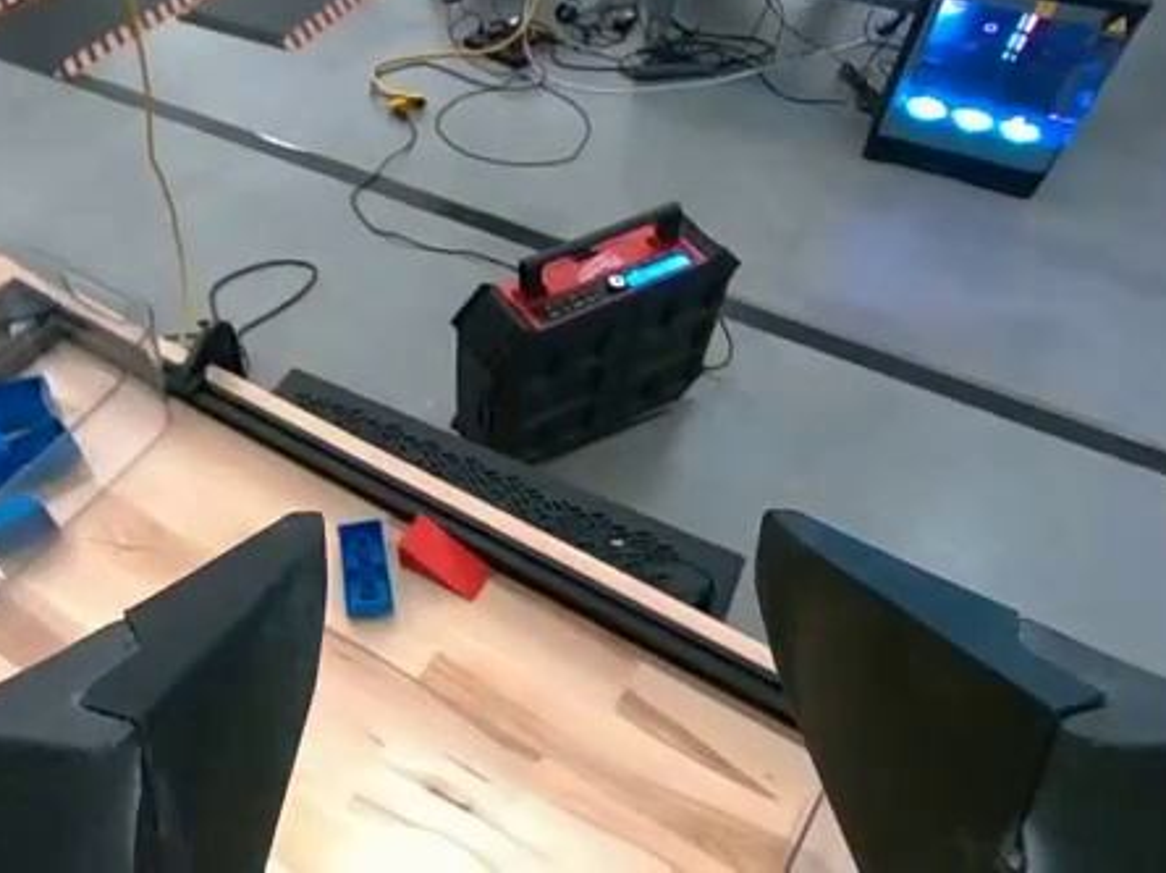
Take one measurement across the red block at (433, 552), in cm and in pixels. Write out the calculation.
Actual size ≈ 6.7 cm
Opposite edges: (402, 533), (485, 583)
Apparent size = √((485 − 402)² + (583 − 533)²) = 97 px
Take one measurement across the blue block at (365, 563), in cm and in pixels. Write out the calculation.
Actual size ≈ 6.9 cm
Opposite edges: (362, 521), (370, 620)
Apparent size = √((370 − 362)² + (620 − 521)²) = 99 px
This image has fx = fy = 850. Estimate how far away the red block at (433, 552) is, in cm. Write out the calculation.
Distance from the camera = focal length × actual size ÷ apparent size = 850 × 6.7 ÷ 97 = 58.7 cm
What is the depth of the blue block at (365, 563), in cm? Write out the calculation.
Distance from the camera = focal length × actual size ÷ apparent size = 850 × 6.9 ÷ 99 = 59.2 cm
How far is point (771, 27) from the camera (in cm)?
291.5
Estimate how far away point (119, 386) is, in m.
0.696
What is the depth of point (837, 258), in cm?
215.9
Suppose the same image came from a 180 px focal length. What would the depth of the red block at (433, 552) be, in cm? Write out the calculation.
Distance from the camera = focal length × actual size ÷ apparent size = 180 × 6.7 ÷ 97 = 12.4 cm
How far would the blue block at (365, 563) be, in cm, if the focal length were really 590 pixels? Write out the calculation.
Distance from the camera = focal length × actual size ÷ apparent size = 590 × 6.9 ÷ 99 = 41.1 cm
